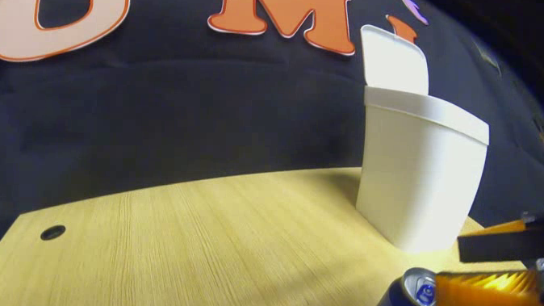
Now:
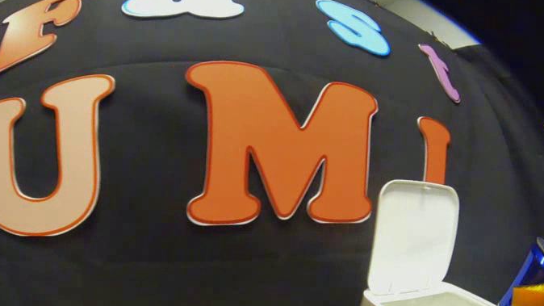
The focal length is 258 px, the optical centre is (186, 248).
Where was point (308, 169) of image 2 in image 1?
[302, 13]
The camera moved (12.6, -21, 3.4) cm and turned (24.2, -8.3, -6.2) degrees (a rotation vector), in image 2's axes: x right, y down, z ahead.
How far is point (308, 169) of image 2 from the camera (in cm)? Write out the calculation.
In image 1: (302, 13)
Lens distortion: too large to triangulate
Depth ~ 36.1 cm
